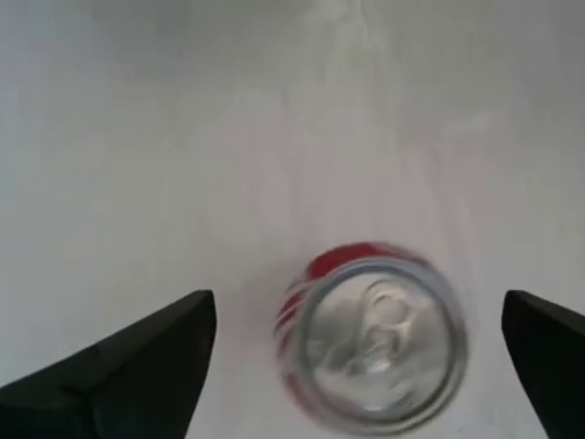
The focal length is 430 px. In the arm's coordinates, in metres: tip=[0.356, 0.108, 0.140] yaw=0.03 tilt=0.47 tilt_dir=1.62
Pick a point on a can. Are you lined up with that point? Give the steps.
Can: pixel (371, 337)
Going straight down, the gripper lands at: (346, 297)
Offset right in the image ≈ 0.014 m
Offset up in the image ≈ -0.021 m
Image right, in the arm's axes = (cos(yaw), sin(yaw)) = (cos(0.03), sin(0.03)) = (1.000, 0.030)
Image up, in the arm's axes = (-sin(yaw), cos(yaw)) = (-0.030, 1.000)
Move = offset right · image right + offset up · image up = 0.014 · (1.000, 0.030) + (-0.021) · (-0.030, 1.000) = (0.015, -0.021) m
Target = tip + move = (0.356, 0.108) + (0.015, -0.021) = (0.371, 0.087) m
Length of the move = √(0.015² + (-0.021)²) = 0.026 m
Lined up (within 0.02 m)? 0.026 ≥ 0.02, so no
